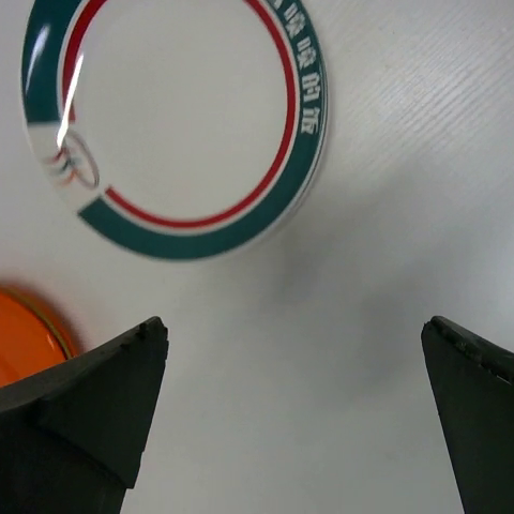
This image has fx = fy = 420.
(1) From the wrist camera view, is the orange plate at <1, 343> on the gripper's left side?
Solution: yes
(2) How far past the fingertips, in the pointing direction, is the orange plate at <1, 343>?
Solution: ~10.2 cm
